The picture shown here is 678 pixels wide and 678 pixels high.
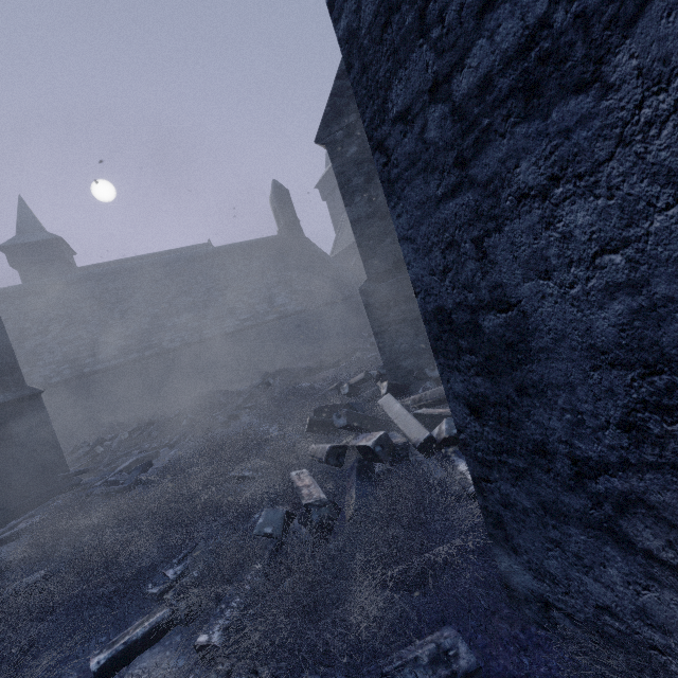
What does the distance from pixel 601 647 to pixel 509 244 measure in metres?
1.74

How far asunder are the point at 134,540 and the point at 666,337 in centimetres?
455

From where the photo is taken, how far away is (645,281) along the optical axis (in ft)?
3.23

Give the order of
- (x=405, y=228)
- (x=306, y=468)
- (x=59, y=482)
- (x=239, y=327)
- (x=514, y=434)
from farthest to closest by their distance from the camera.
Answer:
1. (x=239, y=327)
2. (x=59, y=482)
3. (x=306, y=468)
4. (x=405, y=228)
5. (x=514, y=434)

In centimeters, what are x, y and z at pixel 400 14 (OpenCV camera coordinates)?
(26, -136, 142)

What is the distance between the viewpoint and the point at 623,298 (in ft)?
3.43

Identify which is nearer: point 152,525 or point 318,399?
point 152,525

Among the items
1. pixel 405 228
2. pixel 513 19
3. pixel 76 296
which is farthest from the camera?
pixel 76 296

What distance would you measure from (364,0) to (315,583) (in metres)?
3.20

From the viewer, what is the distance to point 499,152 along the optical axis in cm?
124

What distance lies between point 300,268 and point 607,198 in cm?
2204

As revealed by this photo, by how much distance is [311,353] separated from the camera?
15289 millimetres

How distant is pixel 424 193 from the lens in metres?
1.61

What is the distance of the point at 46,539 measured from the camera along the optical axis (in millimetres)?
4375

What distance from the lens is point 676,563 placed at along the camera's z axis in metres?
1.14

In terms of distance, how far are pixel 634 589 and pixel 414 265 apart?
5.34ft

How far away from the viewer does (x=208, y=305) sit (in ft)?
62.1

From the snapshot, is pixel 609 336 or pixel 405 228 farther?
pixel 405 228

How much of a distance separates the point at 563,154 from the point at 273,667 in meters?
2.74

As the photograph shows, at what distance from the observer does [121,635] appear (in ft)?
8.42

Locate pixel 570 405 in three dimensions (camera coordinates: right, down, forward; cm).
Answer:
(89, 25, 130)

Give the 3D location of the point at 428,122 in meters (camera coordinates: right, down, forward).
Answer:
(0.39, -0.94, 1.47)

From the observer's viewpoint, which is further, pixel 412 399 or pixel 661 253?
pixel 412 399
